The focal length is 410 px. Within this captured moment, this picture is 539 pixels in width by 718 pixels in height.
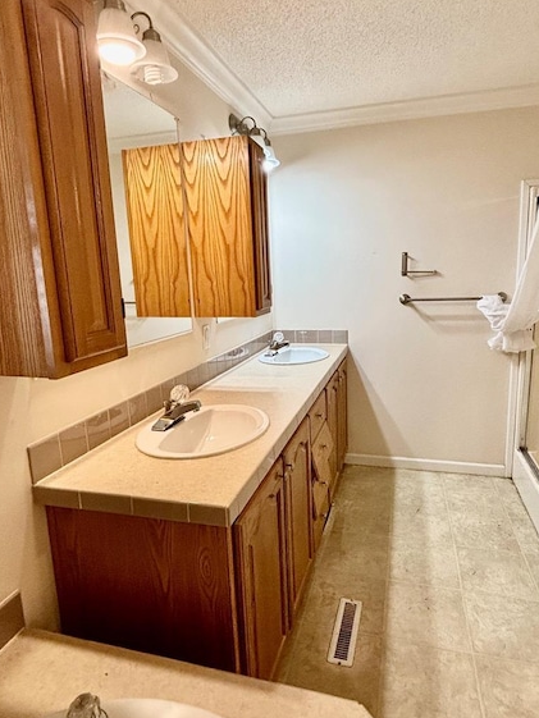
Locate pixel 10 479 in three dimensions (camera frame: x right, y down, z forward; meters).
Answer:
(-0.64, 0.30, 1.04)

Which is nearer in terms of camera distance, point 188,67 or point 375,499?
point 188,67

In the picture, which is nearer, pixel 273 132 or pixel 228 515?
pixel 228 515

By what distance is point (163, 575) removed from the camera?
3.51 ft

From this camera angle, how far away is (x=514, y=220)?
2.41 meters

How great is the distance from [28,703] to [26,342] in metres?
0.75

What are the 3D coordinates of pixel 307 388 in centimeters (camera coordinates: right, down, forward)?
(18, 13, 186)

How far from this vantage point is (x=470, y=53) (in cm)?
187

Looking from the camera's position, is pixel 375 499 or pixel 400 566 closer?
pixel 400 566

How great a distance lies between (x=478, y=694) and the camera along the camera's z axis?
138 cm

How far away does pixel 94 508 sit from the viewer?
107 centimetres

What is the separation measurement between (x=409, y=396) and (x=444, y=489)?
25.2 inches

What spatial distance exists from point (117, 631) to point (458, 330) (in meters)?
2.41

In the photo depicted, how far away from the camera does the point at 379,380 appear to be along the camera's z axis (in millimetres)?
2839

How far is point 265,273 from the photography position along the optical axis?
2.03 metres

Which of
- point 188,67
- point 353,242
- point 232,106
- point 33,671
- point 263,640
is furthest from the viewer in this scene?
point 353,242

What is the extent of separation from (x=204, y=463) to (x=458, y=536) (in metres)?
1.70

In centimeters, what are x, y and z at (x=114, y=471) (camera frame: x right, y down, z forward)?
(-43, 31, 117)

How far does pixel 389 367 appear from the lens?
2801 mm

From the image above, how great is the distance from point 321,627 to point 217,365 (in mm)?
1264

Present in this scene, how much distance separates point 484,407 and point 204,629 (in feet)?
7.56

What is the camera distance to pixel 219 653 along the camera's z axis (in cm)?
107

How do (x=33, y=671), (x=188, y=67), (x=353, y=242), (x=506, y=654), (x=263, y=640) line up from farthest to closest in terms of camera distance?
(x=353, y=242)
(x=188, y=67)
(x=506, y=654)
(x=263, y=640)
(x=33, y=671)
